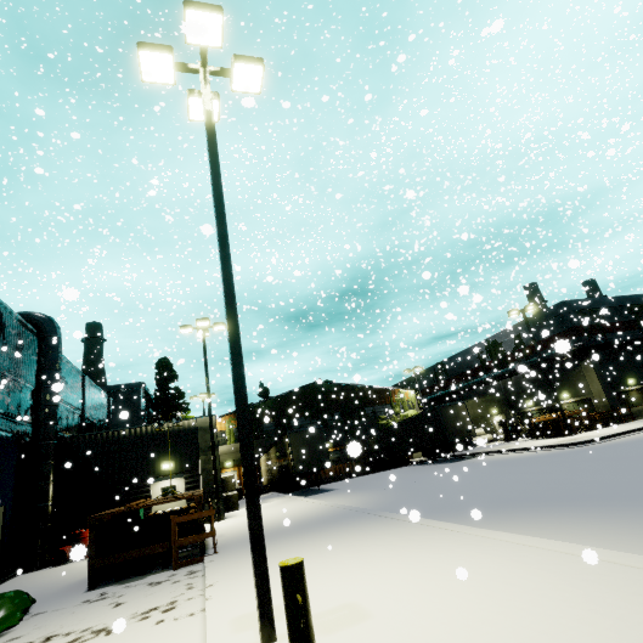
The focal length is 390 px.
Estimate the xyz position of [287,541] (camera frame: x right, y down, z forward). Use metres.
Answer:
(-0.92, 5.94, 10.67)

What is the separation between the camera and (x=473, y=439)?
43816 millimetres

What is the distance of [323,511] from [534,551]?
1033cm

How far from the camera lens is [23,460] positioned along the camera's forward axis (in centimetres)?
1708

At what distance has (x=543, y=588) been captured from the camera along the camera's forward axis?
15.5 ft

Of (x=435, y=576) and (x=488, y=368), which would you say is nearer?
(x=435, y=576)

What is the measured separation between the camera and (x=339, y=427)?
1701 inches

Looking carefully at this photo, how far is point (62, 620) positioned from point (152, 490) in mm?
11330

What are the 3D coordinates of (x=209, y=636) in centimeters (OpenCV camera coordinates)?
(-150, 421, 532)

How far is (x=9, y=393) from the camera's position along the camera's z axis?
53.7ft

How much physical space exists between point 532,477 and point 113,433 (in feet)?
61.5

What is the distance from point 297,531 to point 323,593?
622 centimetres

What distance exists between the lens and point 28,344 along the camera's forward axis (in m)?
18.3

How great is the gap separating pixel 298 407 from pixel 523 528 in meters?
35.5

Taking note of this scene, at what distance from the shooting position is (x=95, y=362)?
58.9 meters

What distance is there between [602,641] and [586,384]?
36986 millimetres

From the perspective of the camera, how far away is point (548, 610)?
13.8ft

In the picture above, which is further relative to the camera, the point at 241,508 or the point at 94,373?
the point at 94,373

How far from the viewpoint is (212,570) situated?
9052 millimetres

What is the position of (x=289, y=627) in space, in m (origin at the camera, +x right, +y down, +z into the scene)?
(-0.25, 2.42, 3.15)

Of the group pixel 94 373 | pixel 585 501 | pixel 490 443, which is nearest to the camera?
pixel 585 501

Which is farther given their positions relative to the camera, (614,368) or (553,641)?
(614,368)

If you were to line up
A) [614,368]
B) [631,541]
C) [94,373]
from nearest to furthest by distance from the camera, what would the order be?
1. [631,541]
2. [614,368]
3. [94,373]
